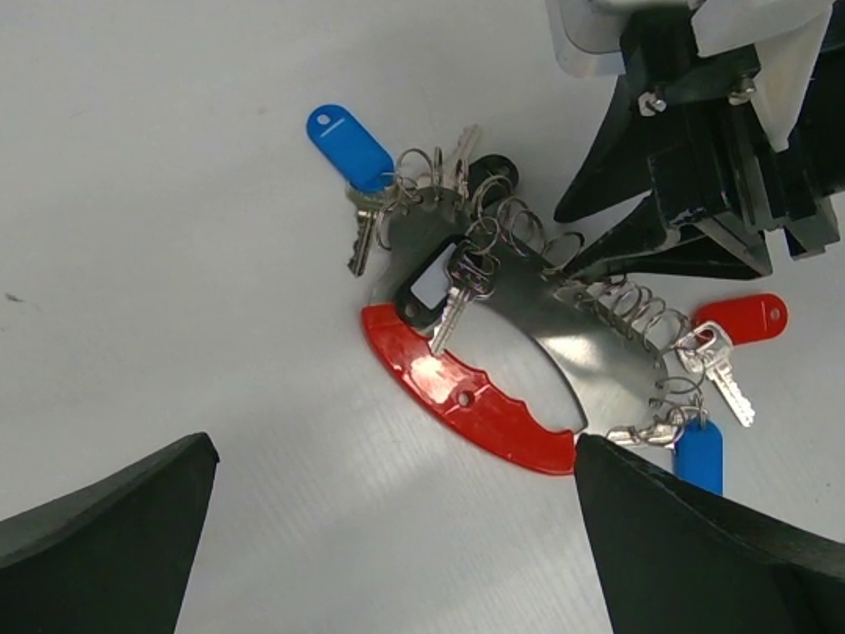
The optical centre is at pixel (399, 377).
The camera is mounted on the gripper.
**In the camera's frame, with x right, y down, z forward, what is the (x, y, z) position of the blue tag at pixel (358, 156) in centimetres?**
(-1.1, -10.3, 27.8)

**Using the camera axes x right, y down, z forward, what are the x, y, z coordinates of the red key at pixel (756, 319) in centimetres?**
(17.6, -3.1, 28.3)

